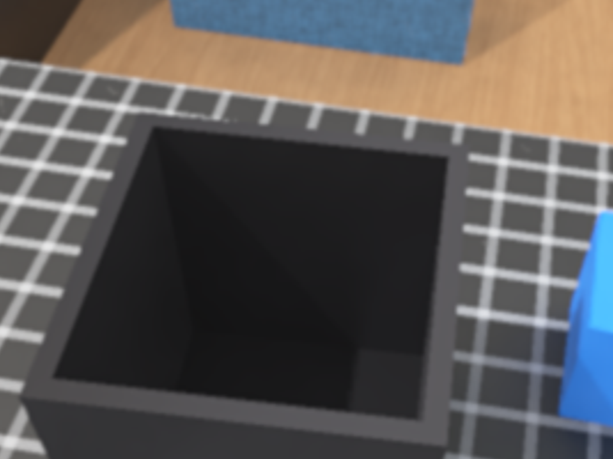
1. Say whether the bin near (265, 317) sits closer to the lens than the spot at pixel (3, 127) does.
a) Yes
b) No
a)
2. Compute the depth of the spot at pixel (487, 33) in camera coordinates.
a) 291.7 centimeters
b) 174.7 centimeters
b)
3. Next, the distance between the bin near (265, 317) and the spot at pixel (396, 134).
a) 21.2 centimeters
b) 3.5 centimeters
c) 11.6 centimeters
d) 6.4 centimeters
c)
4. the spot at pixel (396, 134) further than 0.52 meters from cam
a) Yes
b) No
b)
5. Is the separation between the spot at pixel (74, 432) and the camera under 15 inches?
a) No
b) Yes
b)
